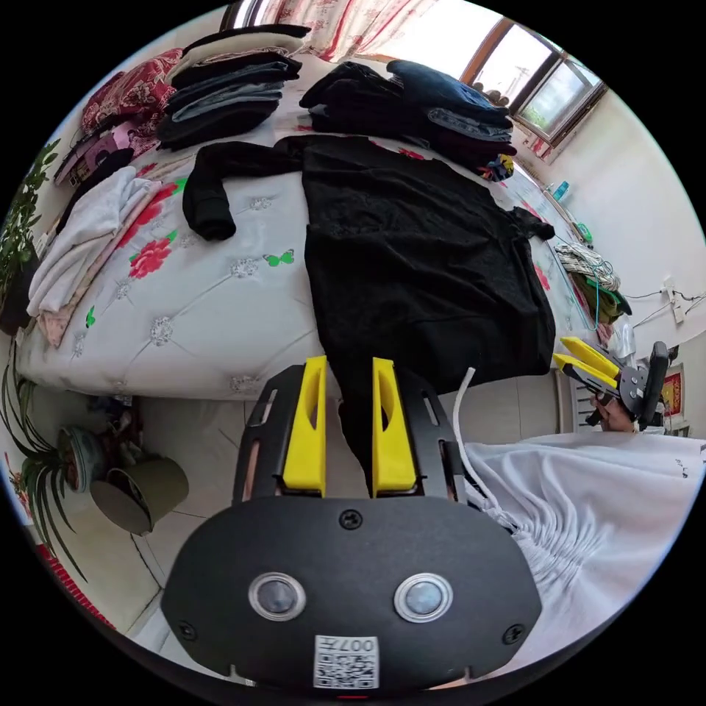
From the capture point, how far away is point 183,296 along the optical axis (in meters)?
0.187

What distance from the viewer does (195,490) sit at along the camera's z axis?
0.655 m

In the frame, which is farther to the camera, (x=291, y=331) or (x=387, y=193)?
(x=387, y=193)

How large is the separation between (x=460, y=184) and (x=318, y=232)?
46.4cm

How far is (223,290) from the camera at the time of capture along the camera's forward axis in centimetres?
20.1

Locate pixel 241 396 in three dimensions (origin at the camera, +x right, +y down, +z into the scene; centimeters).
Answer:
(-13.4, 4.4, 21.8)

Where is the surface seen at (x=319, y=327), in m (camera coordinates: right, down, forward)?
(-0.039, -0.032, 0.213)

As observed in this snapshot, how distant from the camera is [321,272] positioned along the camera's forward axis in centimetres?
22.7

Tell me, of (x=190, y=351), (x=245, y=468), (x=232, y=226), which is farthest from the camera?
(x=232, y=226)

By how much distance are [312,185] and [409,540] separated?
1.407 ft

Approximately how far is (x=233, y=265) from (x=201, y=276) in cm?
4.4

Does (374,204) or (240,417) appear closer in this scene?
(374,204)

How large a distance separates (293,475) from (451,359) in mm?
222

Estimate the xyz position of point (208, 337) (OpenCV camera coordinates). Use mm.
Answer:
(-157, -21, 186)

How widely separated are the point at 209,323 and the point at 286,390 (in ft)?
0.541

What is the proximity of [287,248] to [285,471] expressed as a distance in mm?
260

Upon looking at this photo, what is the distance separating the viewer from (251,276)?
0.213 meters

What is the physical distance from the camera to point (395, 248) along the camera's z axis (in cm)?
26.6

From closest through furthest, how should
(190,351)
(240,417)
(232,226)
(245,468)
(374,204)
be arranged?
(245,468) < (190,351) < (232,226) < (374,204) < (240,417)

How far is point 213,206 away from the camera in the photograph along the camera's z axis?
199 millimetres

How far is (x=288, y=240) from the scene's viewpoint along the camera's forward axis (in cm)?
24.2

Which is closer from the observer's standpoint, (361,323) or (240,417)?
(361,323)

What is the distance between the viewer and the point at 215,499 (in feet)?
2.211
